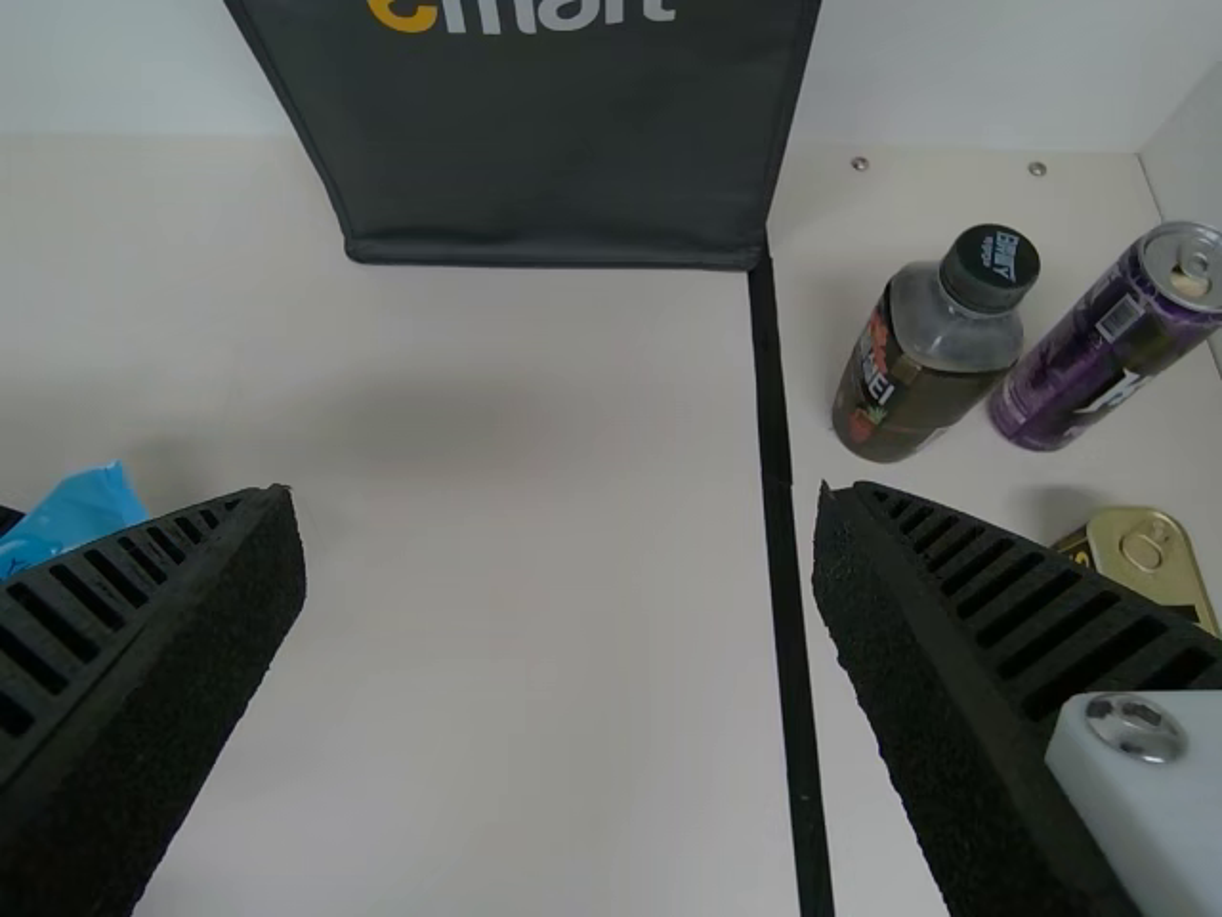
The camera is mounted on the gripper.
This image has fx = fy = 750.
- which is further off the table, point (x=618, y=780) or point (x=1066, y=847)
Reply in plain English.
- Of point (x=618, y=780) and point (x=1066, y=847), point (x=1066, y=847) is higher.
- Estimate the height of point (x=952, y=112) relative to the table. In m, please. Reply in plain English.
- Relative to the table, the height of point (x=952, y=112) is 0.031 meters.
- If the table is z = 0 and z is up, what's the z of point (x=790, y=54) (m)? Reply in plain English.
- Measured up from the table, point (x=790, y=54) is at 0.169 meters.
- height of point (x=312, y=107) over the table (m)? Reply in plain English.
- Point (x=312, y=107) is 0.130 meters above the table.
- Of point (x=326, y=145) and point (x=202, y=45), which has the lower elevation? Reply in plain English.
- Of point (x=326, y=145) and point (x=202, y=45), point (x=202, y=45) is lower.
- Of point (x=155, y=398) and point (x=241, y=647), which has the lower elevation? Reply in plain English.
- Of point (x=155, y=398) and point (x=241, y=647), point (x=155, y=398) is lower.
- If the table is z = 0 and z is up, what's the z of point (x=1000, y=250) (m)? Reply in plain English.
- Point (x=1000, y=250) is 0.168 meters above the table.
